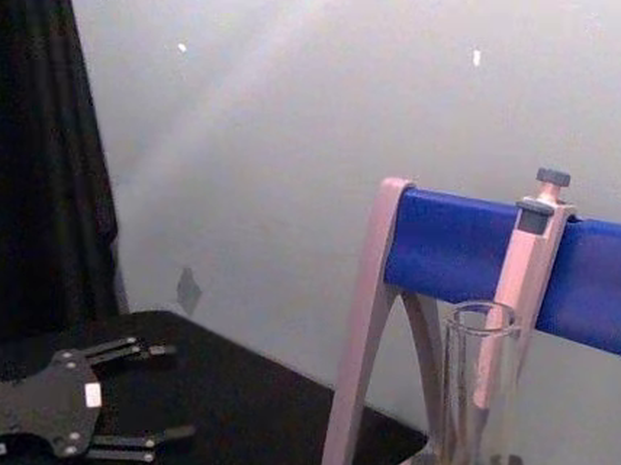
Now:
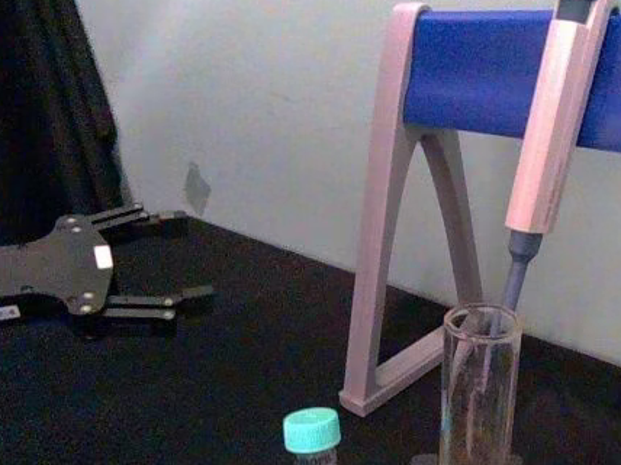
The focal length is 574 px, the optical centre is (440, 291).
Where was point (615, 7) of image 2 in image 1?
[571, 216]
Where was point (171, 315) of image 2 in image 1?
[152, 456]
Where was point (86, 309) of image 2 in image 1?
[70, 450]
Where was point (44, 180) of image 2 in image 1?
[40, 270]
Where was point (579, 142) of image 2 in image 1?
[538, 325]
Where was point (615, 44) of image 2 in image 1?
[571, 245]
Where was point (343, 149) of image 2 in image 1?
[330, 275]
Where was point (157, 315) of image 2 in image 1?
[138, 457]
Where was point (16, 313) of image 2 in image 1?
[3, 450]
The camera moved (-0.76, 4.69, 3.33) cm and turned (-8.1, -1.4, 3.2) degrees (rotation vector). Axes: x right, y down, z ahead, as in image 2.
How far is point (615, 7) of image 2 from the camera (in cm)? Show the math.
Same point in image 1: (571, 216)
Lens distortion: small
Corrected for the turn = (571, 216) rotated by (8.1, 1.4, -3.2) degrees = (583, 123)
Parallax in y = 123 - 7 = 116 px
Pixels from centre = 123 - 291 = -168 px
Depth = (focal length * move down - pixels from centre * move ahead) / parallax = (574 * 4.69 - (-168) * 3.33) / 116 = (2692.06 - (-559.44)) / 116 = 3251.5 / 116 = 28.0 cm
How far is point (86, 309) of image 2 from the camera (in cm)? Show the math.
Same point in image 1: (70, 450)
Lens distortion: small
Corrected for the turn = (70, 450) rotated by (8.1, 1.4, -3.2) degrees = (107, 383)
Parallax in y = 383 - 309 = 74 px
Pixels from centre = 383 - 291 = 92 px
Depth = (focal length * move down - pixels from centre * move ahead) / parallax = (574 * 4.69 - 92 * 3.33) / 74 = (2692.06 - 306.36) / 74 = 2385.7 / 74 = 32.2 cm
